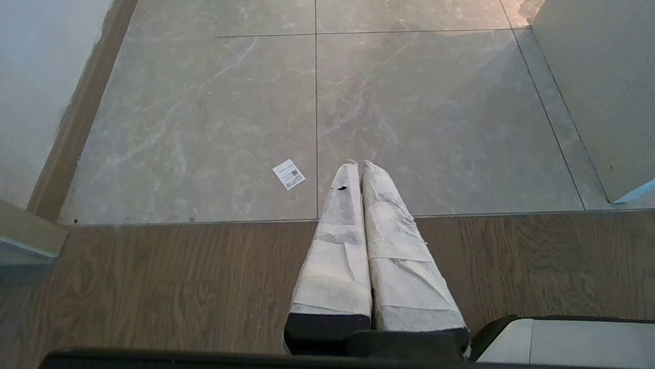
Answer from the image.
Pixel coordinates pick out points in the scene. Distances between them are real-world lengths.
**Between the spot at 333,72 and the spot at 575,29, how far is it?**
25.5 inches.

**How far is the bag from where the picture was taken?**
Not in view.

